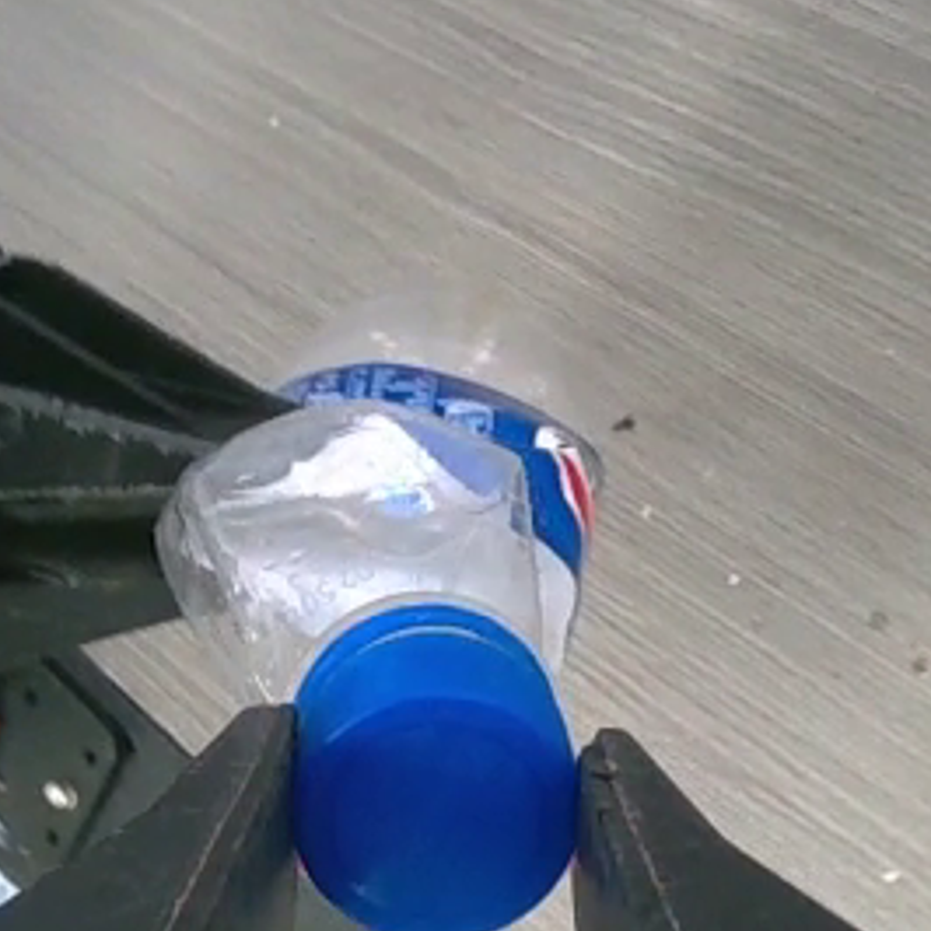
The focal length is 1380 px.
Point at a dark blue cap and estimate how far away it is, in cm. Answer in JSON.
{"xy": [435, 782], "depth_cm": 13.1}
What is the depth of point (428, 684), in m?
0.131
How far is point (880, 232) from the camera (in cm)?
38.1
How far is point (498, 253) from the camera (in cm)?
44.4
